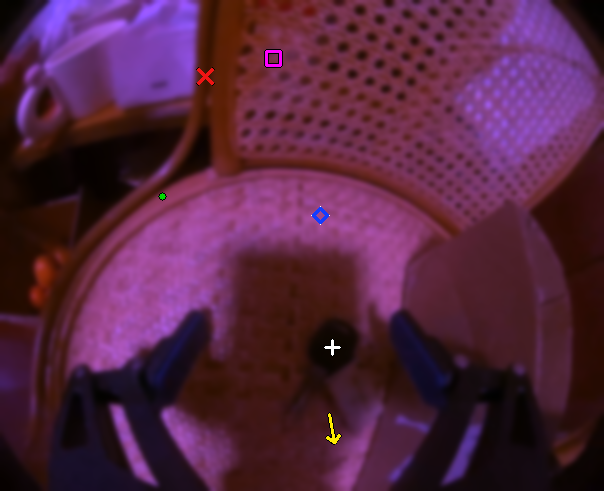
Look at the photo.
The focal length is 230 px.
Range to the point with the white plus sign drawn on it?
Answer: 0.134 metres
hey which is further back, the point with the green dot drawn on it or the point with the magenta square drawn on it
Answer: The point with the green dot drawn on it
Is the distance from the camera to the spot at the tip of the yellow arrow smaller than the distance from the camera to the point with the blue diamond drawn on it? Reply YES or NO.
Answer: YES
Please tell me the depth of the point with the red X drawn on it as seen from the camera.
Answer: 0.103 metres
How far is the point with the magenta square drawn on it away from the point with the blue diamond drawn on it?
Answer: 0.118 metres
